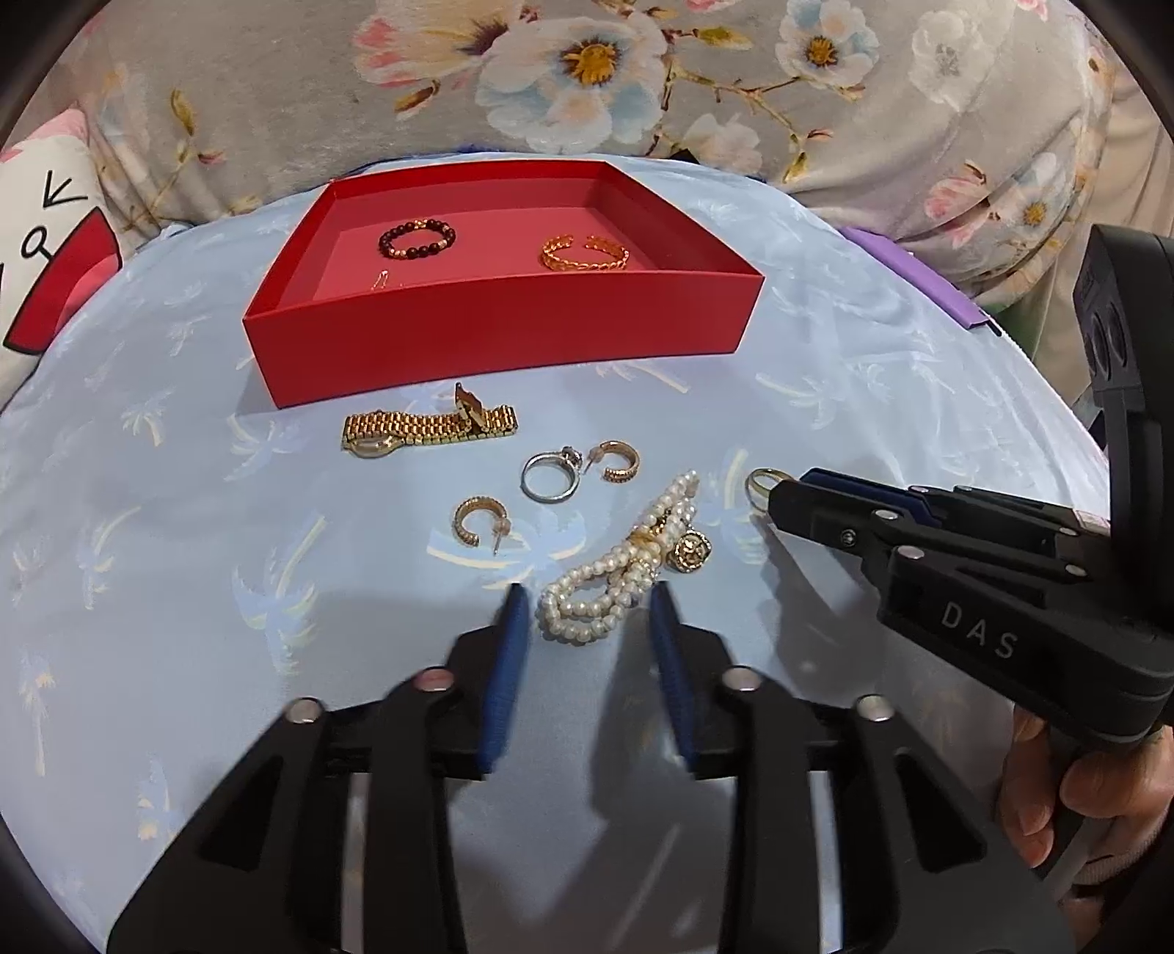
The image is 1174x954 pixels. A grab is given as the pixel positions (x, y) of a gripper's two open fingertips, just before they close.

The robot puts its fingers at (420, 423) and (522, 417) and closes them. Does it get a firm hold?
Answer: Yes

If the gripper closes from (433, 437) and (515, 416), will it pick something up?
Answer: Yes

